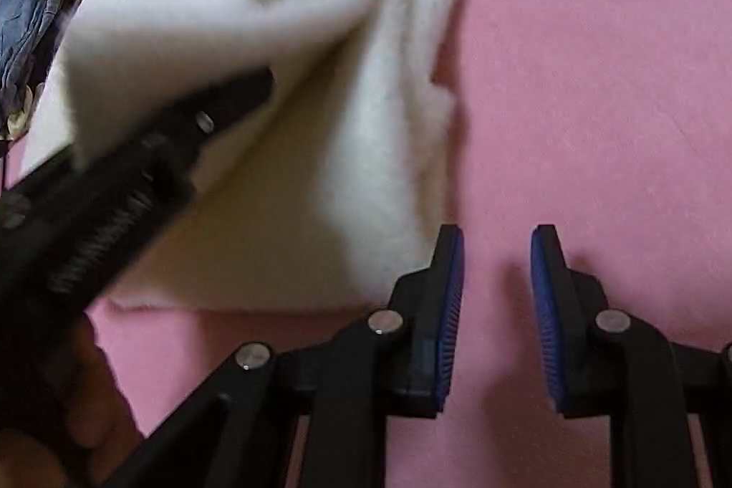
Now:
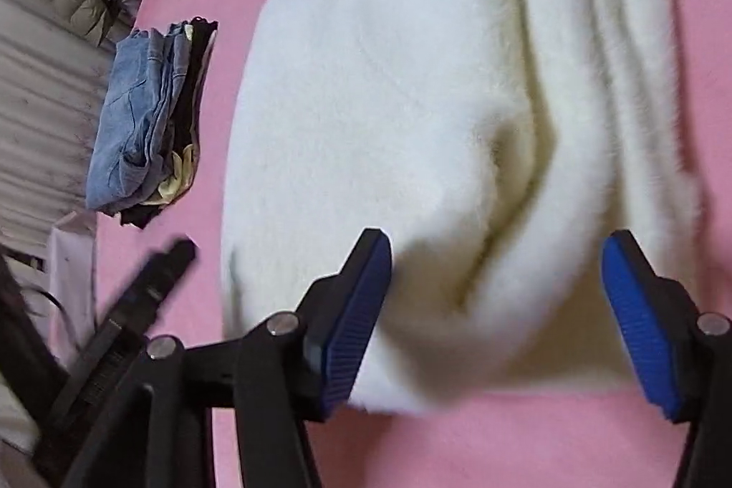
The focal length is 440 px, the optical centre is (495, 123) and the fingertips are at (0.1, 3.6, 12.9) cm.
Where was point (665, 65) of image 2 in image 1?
out of view
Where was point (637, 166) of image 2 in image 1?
[382, 49]
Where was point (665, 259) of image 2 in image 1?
[392, 141]
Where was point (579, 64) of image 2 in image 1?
out of view
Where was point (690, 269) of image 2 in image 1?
[433, 175]
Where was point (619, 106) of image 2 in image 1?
[382, 3]
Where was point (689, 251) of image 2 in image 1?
[428, 154]
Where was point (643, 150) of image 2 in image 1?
[392, 39]
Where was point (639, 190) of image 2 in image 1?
[378, 68]
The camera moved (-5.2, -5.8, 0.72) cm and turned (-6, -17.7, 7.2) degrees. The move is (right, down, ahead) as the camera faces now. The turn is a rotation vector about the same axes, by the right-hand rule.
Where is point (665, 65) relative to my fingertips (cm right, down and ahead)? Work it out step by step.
Same point in image 1: out of view, so can't triangulate
Depth ≈ 19.6 cm
Right of the camera ≈ 8.1 cm
Down from the camera ≈ -2.7 cm
From the fingertips = (right, down, depth) - fingertips = (8.1, -2.7, 19.6) - (0.1, 3.6, 12.9) = (8.0, -6.3, 6.7) cm
Between the fingers? no
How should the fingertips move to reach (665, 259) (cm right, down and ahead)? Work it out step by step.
Same point in image 1: (392, 141)
Lens distortion: significant, but it mostly cancels in the depth
With the camera's turn undone = (392, 141) rotated by (6, 17.7, -7.2) degrees = (530, 99)
Parallax in y = 99 - 259 = -160 px
Pixels from centre = 99 - 123 = -24 px
Depth = (focal length × move down - pixels from centre × move ahead) / parallax = (440 × (-5.8) - (-24) × 0.72) / (-160) = (-2552 - (-17.28)) / (-160) = -2534.72 / (-160) = 15.8 cm
Right of the camera ≈ 6.7 cm
Down from the camera ≈ 5.3 cm
From the fingertips = (right, down, depth) - fingertips = (6.7, 5.3, 15.8) - (0.1, 3.6, 12.9) = (6.6, 1.7, 2.9) cm
Between the fingers? no
